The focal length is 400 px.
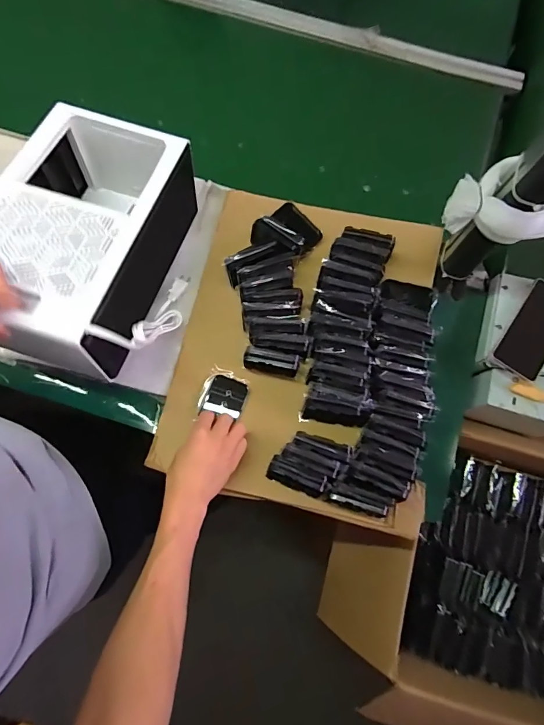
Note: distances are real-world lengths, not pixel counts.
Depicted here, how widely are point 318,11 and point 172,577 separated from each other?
1.12m

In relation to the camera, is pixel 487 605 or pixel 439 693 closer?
pixel 439 693

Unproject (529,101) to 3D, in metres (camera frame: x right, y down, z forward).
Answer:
(0.515, -0.522, 0.795)

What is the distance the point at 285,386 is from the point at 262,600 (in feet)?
3.53

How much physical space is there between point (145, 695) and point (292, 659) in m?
1.07

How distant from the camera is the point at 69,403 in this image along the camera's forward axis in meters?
0.64

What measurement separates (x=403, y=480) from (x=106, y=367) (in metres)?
0.43

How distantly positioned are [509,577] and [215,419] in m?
0.63

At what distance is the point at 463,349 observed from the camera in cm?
68.7

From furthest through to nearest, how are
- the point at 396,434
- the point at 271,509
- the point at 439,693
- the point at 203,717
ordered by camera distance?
1. the point at 271,509
2. the point at 203,717
3. the point at 439,693
4. the point at 396,434

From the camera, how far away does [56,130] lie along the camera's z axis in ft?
1.87

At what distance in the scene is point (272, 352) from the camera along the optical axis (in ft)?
1.93

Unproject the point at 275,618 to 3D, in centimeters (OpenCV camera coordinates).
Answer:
(1.3, 84.9, 131.8)

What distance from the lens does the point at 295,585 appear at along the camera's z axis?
1377 mm

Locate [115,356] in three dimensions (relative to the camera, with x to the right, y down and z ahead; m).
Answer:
(-0.212, -0.008, 0.541)

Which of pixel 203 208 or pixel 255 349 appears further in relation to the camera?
pixel 203 208

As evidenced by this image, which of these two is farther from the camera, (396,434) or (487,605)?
(487,605)

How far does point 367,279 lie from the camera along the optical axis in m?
0.61

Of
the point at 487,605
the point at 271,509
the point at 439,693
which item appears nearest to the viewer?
the point at 439,693

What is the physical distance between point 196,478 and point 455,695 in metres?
0.55

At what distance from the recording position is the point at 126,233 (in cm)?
51.5

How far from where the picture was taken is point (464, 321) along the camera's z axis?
2.274 ft

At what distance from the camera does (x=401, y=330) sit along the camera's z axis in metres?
0.60
